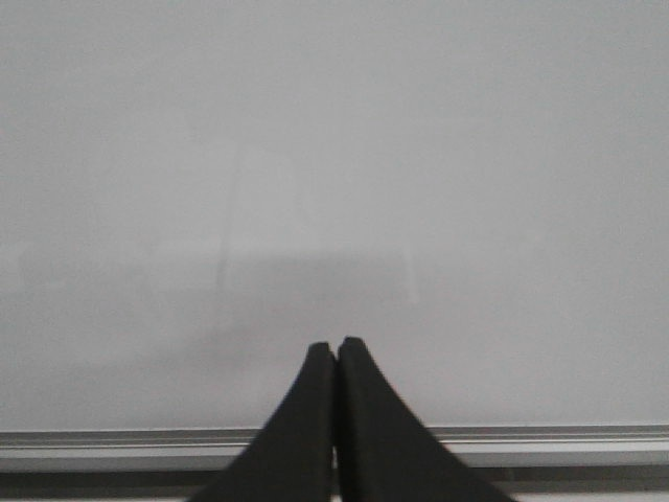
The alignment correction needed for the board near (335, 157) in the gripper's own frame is 0 mm left and 27 mm up.
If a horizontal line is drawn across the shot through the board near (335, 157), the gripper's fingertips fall below it.
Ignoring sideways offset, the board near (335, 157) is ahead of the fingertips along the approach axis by 121 mm.
